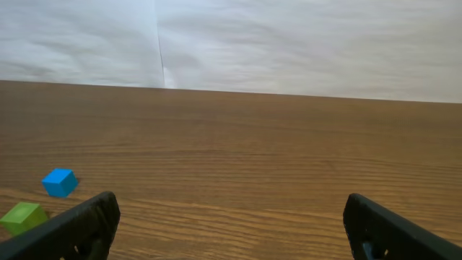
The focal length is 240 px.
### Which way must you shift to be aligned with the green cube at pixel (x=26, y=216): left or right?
left

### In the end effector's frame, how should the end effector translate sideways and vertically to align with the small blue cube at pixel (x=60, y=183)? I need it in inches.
left: 8.9, down: 5.2

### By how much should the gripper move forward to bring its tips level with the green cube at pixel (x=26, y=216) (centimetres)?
10.8

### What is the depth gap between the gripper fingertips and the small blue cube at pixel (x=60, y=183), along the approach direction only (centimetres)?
16.2

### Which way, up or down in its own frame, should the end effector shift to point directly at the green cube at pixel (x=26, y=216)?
down

